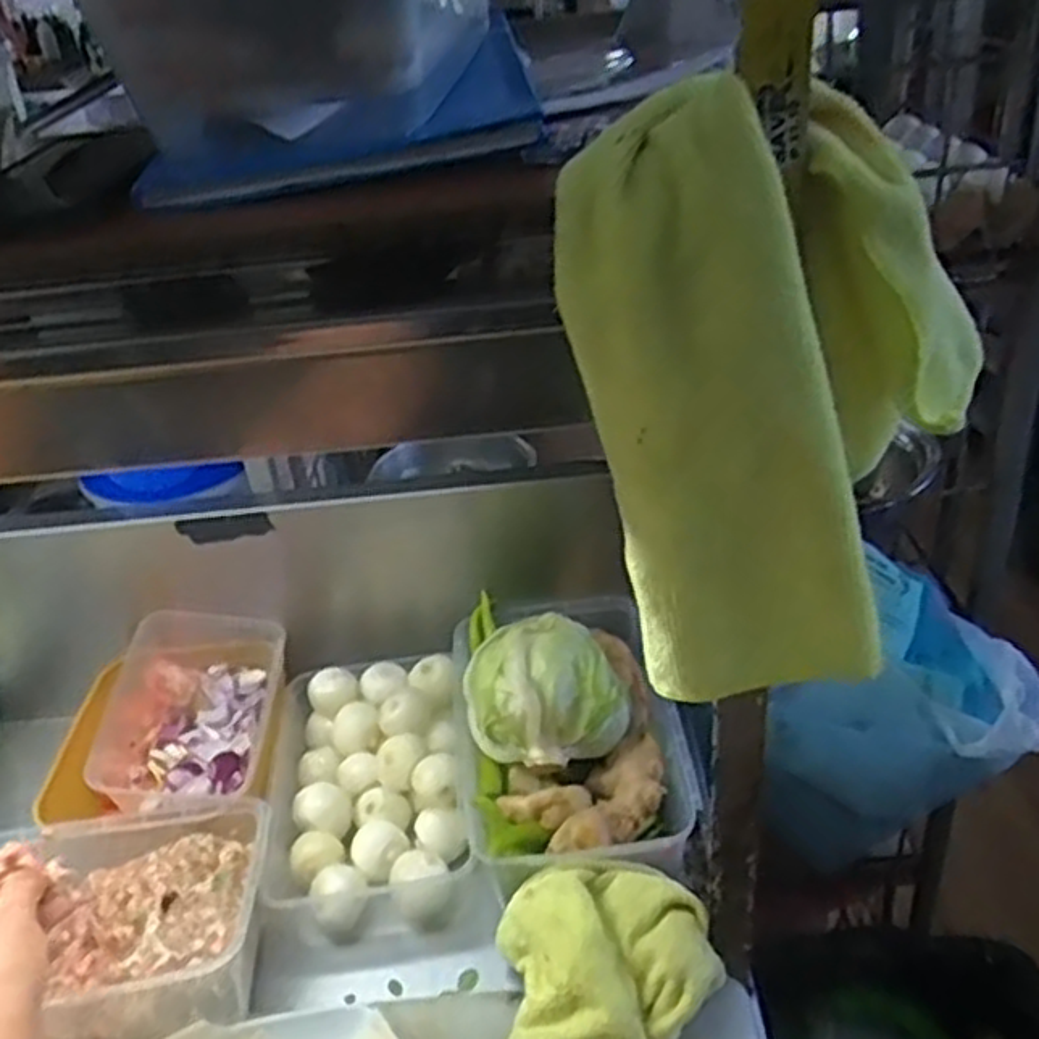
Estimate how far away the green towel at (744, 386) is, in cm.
36.9
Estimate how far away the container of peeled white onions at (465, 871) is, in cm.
74.3
